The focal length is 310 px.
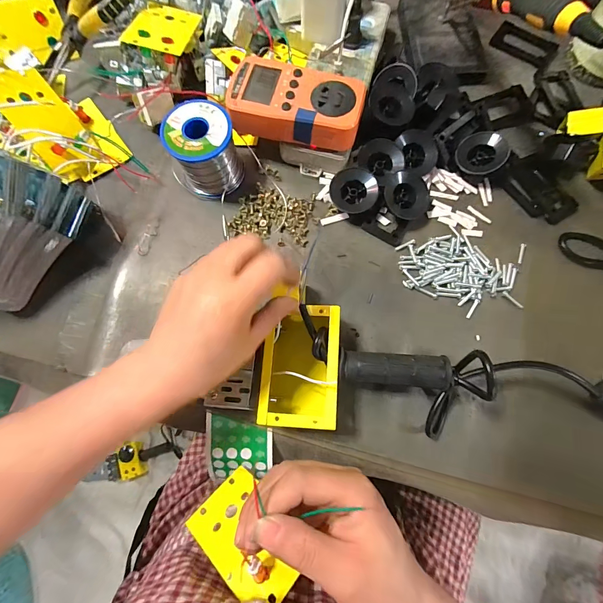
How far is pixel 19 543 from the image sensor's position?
33.58 inches

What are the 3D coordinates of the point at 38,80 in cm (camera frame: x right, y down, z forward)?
(-26.7, -22.5, 31.2)

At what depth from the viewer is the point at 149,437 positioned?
96.1 cm

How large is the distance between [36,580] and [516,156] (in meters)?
1.44

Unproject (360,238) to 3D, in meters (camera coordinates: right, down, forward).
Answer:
(0.062, -0.067, 0.323)

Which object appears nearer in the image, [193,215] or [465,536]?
[193,215]

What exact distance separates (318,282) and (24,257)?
276mm

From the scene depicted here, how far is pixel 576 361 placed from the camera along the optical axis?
0.964 ft

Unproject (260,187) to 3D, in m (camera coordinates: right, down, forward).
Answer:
(-0.045, -0.124, 0.334)

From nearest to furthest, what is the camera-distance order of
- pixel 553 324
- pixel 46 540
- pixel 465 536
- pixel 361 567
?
pixel 361 567
pixel 553 324
pixel 465 536
pixel 46 540

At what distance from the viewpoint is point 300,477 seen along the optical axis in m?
0.18

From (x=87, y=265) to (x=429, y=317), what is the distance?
35.1cm

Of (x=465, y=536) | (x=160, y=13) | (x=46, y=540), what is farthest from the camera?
(x=46, y=540)

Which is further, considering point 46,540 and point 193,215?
point 46,540

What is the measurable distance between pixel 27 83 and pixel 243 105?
0.715 feet

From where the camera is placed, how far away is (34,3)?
0.35 metres

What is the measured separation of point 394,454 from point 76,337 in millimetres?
317

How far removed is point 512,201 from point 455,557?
414 mm

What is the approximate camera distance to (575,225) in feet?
1.08

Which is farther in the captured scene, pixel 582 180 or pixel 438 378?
pixel 582 180

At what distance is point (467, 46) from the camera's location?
374mm

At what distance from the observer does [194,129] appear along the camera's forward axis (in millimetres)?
286

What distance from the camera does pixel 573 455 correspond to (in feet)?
0.89
